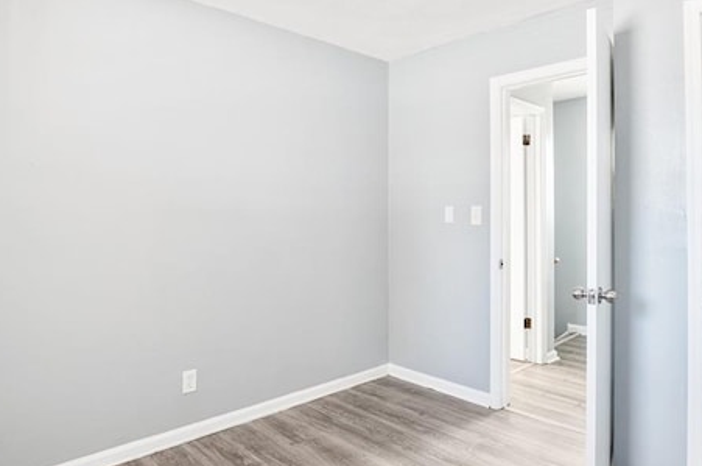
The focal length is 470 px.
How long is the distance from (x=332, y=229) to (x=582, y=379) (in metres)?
2.25

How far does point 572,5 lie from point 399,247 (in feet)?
6.65

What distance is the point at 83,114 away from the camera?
2.43 m

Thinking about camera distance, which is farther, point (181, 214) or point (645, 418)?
point (181, 214)

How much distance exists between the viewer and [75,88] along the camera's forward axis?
240 cm

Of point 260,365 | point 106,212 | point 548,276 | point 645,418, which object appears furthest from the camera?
point 548,276

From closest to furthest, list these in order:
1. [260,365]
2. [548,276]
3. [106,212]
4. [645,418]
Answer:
[645,418] < [106,212] < [260,365] < [548,276]

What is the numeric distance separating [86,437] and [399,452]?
1.56 m

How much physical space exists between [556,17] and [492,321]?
193cm

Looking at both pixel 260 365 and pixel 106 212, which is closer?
pixel 106 212

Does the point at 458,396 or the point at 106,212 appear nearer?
the point at 106,212

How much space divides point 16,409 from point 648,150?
3052 millimetres

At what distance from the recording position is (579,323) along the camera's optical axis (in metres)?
4.74

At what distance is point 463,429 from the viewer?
2.77 meters

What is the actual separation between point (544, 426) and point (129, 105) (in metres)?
2.95

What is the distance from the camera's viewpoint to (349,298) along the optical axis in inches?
139

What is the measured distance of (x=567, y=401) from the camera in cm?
308

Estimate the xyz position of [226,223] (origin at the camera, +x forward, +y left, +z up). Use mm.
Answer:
(2908, 733, 61)

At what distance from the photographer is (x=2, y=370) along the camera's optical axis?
2270 millimetres

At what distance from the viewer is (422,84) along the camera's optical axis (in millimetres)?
3446

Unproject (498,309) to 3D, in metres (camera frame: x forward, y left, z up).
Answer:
(3.03, -0.99, -0.50)

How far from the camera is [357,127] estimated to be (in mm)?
3521

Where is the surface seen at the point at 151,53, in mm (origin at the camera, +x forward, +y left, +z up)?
(2611, 1057, 966)
